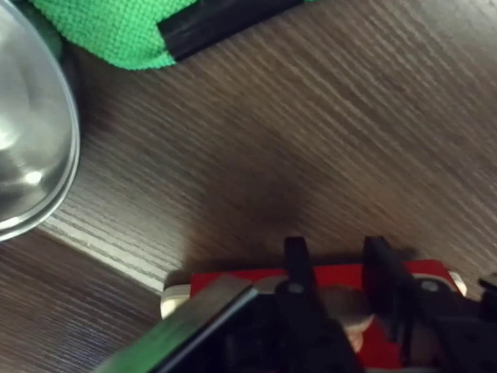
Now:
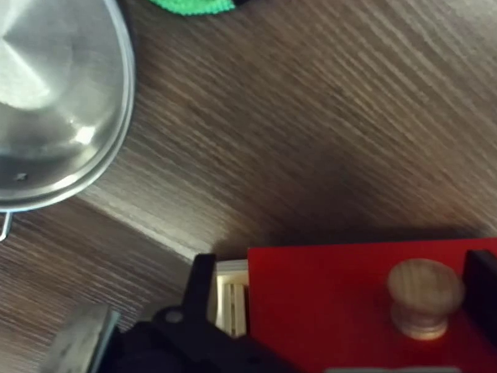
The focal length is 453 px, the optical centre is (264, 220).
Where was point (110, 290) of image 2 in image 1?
[70, 314]
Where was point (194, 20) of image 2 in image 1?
[141, 72]
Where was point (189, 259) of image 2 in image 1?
[145, 284]
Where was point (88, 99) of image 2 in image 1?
[44, 141]
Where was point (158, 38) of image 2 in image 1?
[108, 87]
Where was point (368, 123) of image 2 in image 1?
[306, 162]
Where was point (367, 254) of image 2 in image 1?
hidden
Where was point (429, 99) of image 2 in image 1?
[360, 141]
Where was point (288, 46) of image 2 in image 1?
[229, 95]
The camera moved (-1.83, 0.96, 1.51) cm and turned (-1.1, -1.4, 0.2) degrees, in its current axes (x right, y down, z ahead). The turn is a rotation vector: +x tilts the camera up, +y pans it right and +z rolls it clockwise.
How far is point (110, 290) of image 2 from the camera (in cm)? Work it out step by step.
Match in image 1: (70, 314)
Lens distortion: small
Without the rotation = (70, 314) rotated by (1.1, 1.4, -0.2) degrees = (84, 305)
Parallax in x = 84 - 110 = -26 px
Pixels from centre = 84 - 264 = -180 px
Depth = (focal length * move right - pixels from centre * move ahead) / parallax = (453 * (-1.83) - (-180) * 1.51) / (-26) = (-828.99 - (-271.8)) / (-26) = -557.19 / (-26) = 21.4 cm
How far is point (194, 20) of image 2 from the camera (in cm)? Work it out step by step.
Match in image 1: (141, 72)
Lens distortion: small
Without the rotation = (141, 72) rotated by (1.1, 1.4, -0.2) degrees = (152, 64)
Parallax in y = 64 - 20 = 44 px
Pixels from centre = 64 - 220 = -156 px
Depth = (focal length * move down - pixels from centre * move ahead) / parallax = (453 * 0.96 - (-156) * 1.51) / 44 = (434.88 - (-235.56)) / 44 = 670.44 / 44 = 15.2 cm
